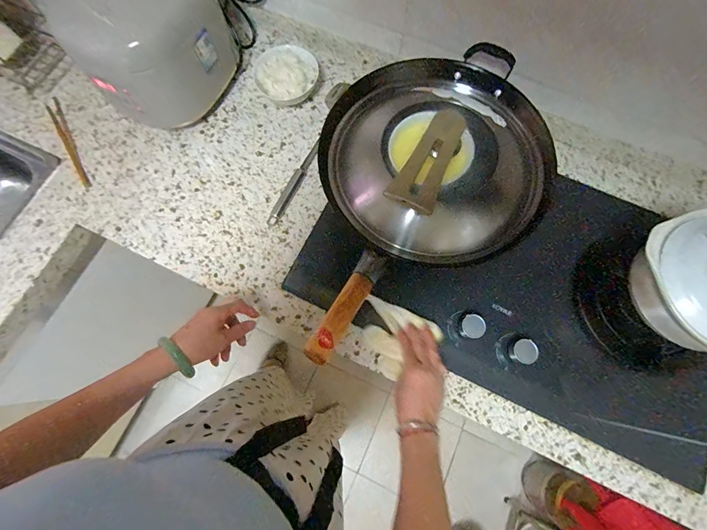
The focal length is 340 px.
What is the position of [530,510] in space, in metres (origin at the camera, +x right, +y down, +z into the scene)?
(0.583, 0.809, 1.112)

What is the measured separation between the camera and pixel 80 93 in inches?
28.85

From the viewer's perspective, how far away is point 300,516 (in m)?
0.398

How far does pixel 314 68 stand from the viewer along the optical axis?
0.682 metres

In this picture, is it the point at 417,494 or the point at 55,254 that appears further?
the point at 55,254

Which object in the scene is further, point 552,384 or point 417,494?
point 552,384

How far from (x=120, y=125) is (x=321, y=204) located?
0.459 meters

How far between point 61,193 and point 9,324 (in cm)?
25.7

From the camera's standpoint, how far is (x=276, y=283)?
618 mm

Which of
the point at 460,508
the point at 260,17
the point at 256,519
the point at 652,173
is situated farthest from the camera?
the point at 460,508

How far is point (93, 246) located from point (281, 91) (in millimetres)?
505

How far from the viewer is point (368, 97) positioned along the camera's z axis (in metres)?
0.549

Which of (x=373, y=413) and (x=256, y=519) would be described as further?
(x=373, y=413)

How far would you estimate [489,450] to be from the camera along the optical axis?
1243 millimetres

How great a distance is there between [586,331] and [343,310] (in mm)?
437

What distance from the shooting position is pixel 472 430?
125.5cm

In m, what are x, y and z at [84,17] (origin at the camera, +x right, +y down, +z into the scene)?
(-0.484, -0.445, 0.609)

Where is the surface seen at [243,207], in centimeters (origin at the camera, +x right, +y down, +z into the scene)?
(-21.4, -11.3, 66.1)

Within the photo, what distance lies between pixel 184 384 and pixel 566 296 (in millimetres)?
1246

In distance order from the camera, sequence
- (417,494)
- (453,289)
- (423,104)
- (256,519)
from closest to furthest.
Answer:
(256,519), (417,494), (423,104), (453,289)

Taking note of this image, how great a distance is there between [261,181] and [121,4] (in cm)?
38.7

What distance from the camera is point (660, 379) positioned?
54.8 centimetres

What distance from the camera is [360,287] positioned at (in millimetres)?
426
